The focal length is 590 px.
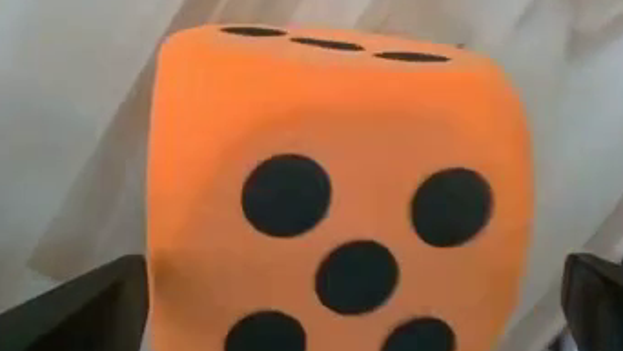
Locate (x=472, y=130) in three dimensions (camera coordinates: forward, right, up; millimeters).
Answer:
(111, 30, 9)

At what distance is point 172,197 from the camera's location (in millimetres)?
109

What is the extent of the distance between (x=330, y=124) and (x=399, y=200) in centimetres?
2.0

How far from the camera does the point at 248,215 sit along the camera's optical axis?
10.9 centimetres

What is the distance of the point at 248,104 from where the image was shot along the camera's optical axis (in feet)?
0.34

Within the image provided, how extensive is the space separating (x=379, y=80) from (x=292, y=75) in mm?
16

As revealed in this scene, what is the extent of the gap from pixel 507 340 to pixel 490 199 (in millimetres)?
139

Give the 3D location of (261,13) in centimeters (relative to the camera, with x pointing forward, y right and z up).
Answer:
(17.4, -1.5, 4.8)

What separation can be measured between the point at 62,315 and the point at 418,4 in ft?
0.46

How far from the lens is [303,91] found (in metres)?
0.11

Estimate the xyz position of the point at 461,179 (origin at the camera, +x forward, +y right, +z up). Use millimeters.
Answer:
(113, 29, -1)

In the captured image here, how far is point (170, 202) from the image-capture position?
0.11m

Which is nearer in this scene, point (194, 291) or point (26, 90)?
point (194, 291)

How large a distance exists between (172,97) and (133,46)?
70 mm

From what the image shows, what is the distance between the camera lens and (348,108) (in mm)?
106

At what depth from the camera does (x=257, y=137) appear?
105 millimetres

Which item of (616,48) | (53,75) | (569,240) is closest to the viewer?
(53,75)

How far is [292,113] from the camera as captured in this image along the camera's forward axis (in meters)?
0.10

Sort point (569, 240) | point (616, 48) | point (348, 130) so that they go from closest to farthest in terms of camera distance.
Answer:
point (348, 130) < point (616, 48) < point (569, 240)

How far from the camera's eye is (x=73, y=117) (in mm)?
176

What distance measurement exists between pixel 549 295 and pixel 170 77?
0.18m

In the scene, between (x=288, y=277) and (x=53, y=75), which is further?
(x=53, y=75)

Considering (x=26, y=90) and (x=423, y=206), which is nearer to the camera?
(x=423, y=206)
